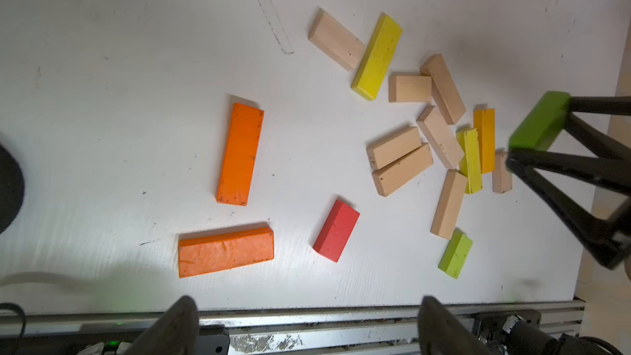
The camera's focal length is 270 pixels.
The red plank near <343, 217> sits 21 cm from the gripper's fingertips.
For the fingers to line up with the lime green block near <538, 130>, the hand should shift 17 cm to the right.
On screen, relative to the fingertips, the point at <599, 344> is lower.
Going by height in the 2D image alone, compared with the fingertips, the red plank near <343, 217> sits higher.
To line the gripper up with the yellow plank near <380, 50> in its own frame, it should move 8 cm to the right and 5 cm up.
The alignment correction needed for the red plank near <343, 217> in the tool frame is 4 cm to the right and 10 cm down.
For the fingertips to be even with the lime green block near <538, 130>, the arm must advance 12 cm.
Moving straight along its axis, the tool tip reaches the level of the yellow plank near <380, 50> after 26 cm.
